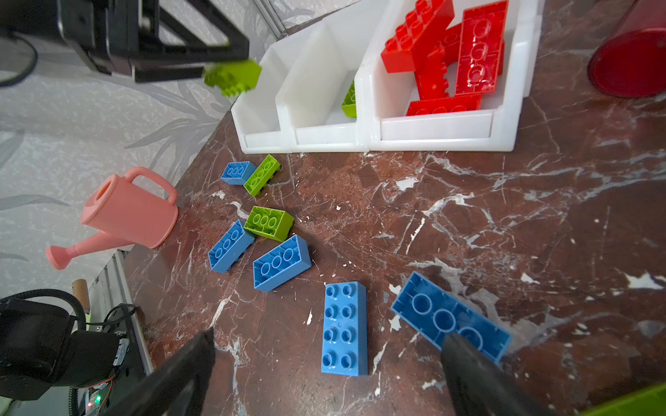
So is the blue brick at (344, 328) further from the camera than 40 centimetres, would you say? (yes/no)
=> No
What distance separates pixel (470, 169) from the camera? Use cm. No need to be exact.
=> Somewhere near 21 centimetres.
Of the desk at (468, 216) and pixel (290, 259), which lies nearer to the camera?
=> That's the desk at (468, 216).
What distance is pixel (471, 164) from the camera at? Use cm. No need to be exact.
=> 21 centimetres.
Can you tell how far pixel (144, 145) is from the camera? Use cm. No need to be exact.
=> Looks like 58 centimetres.
